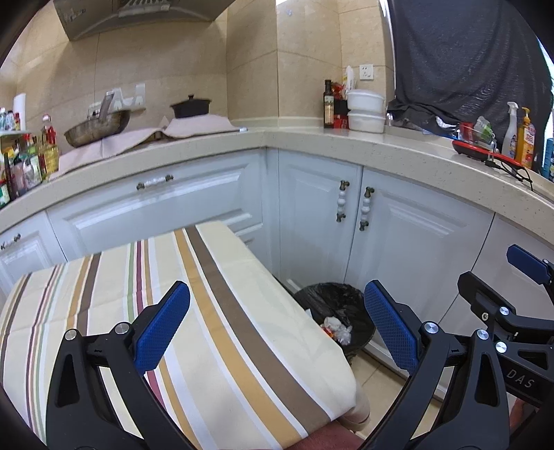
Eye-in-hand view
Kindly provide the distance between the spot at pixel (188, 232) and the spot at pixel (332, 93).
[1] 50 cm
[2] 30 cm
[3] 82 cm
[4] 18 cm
[3] 82 cm
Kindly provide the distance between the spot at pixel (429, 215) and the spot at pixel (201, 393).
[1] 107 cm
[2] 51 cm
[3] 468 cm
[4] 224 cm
[2] 51 cm
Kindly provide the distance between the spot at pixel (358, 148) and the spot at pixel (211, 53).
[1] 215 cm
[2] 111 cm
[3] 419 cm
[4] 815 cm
[2] 111 cm
